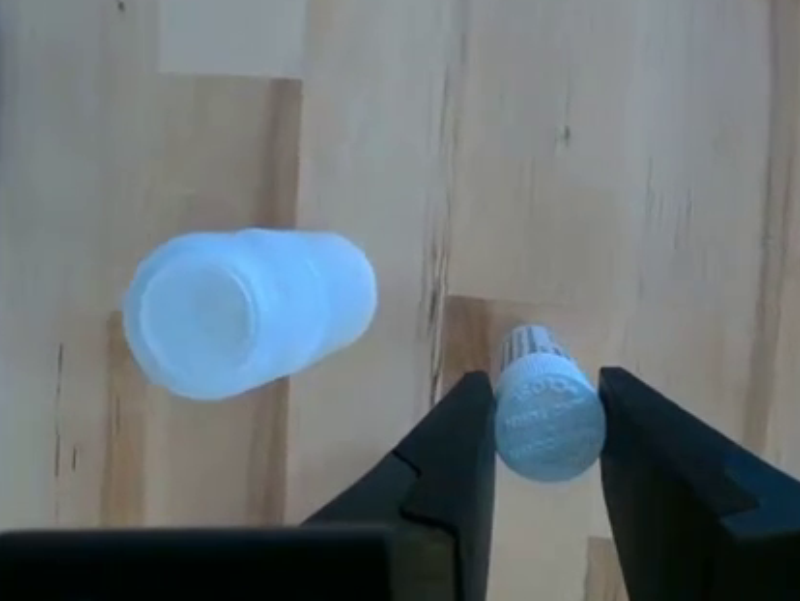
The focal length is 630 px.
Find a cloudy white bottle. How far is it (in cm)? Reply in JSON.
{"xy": [246, 312], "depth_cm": 11.1}
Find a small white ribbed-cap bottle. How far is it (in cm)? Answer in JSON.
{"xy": [547, 420], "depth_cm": 9.6}
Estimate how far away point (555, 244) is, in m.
0.166
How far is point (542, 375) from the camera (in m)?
0.099
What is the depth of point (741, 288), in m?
0.162
